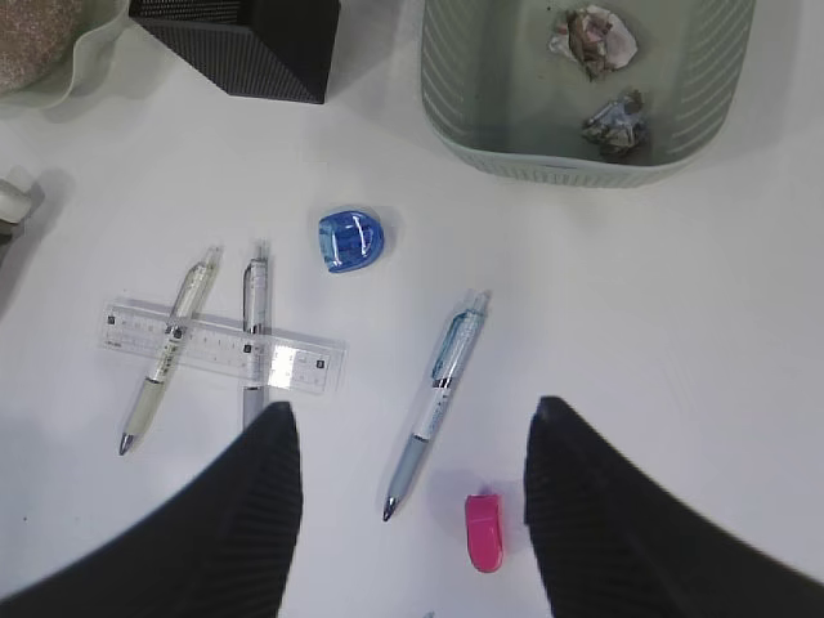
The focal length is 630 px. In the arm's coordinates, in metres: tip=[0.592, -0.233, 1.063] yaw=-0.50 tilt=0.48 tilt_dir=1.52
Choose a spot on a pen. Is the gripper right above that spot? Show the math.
Pen: pixel (465, 328)
Going straight down, the gripper lands at: (498, 325)
Gap right in the picture ~ -0.020 m
Gap up in the picture ~ -0.002 m
Picture right, in the arm's axes = (cos(yaw), sin(yaw)) = (cos(-0.50), sin(-0.50)) = (0.878, -0.479)
Picture up, in the arm's axes = (-sin(yaw), cos(yaw)) = (0.479, 0.878)
Move = gap right * picture right + gap up * picture up = -0.020 * (0.878, -0.479) + (-0.002) * (0.479, 0.878) = (-0.019, 0.008) m
Target = tip + move = (0.592, -0.233) + (-0.019, 0.008) = (0.573, -0.225) m
Length of the move = sqrt((-0.019)**2 + 0.008**2) = 0.021 m
Lined up (within 0.02 m)? 0.021 >= 0.02, so no
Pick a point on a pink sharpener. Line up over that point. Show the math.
Pink sharpener: pixel (484, 540)
Going straight down, the gripper lands at: (498, 325)
Gap right in the picture ~ -0.007 m
Gap up in the picture ~ -0.113 m
Picture right, in the arm's axes = (cos(yaw), sin(yaw)) = (cos(-0.50), sin(-0.50)) = (0.878, -0.479)
Picture up, in the arm's axes = (-sin(yaw), cos(yaw)) = (0.479, 0.878)
Move = gap right * picture right + gap up * picture up = -0.007 * (0.878, -0.479) + (-0.113) * (0.479, 0.878) = (-0.060, -0.096) m
Target = tip + move = (0.592, -0.233) + (-0.060, -0.096) = (0.532, -0.329) m
Length of the move = sqrt((-0.060)**2 + (-0.096)**2) = 0.113 m
Lined up before moving (within 0.02 m)? 0.113 >= 0.02, so no
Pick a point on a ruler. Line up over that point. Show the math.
Ruler: pixel (301, 363)
Going straight down, the gripper lands at: (498, 325)
Gap right in the picture ~ -0.128 m
Gap up in the picture ~ -0.024 m
Picture right, in the arm's axes = (cos(yaw), sin(yaw)) = (cos(-0.50), sin(-0.50)) = (0.878, -0.479)
Picture up, in the arm's axes = (-sin(yaw), cos(yaw)) = (0.479, 0.878)
Move = gap right * picture right + gap up * picture up = -0.128 * (0.878, -0.479) + (-0.024) * (0.479, 0.878) = (-0.124, 0.040) m
Target = tip + move = (0.592, -0.233) + (-0.124, 0.040) = (0.468, -0.193) m
Length of the move = sqrt((-0.124)**2 + 0.040**2) = 0.130 m
Lined up before moving (within 0.02 m)? 0.130 >= 0.02, so no
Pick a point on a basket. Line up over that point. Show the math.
Basket: pixel (507, 103)
Going straight down, the gripper lands at: (498, 325)
Gap right in the picture ~ 0.007 m
Gap up in the picture ~ 0.140 m
Picture right, in the arm's axes = (cos(yaw), sin(yaw)) = (cos(-0.50), sin(-0.50)) = (0.878, -0.479)
Picture up, in the arm's axes = (-sin(yaw), cos(yaw)) = (0.479, 0.878)
Move = gap right * picture right + gap up * picture up = 0.007 * (0.878, -0.479) + 0.140 * (0.479, 0.878) = (0.073, 0.120) m
Target = tip + move = (0.592, -0.233) + (0.073, 0.120) = (0.665, -0.113) m
Length of the move = sqrt(0.073**2 + 0.120**2) = 0.140 m
Lined up before moving (within 0.02 m)? 0.140 >= 0.02, so no
